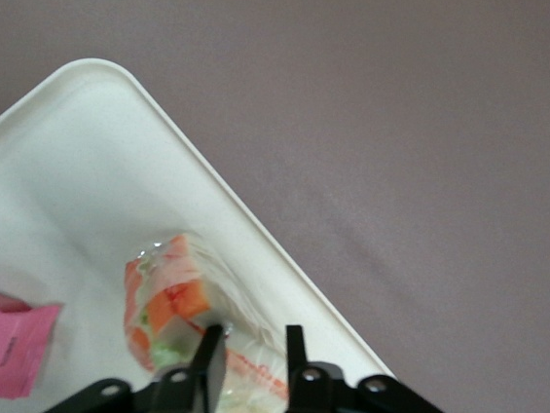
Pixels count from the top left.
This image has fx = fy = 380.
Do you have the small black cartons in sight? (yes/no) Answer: No.
Are the camera and the cream tray at (72, 174) separated by more than 30 cm? (yes/no) Answer: No.
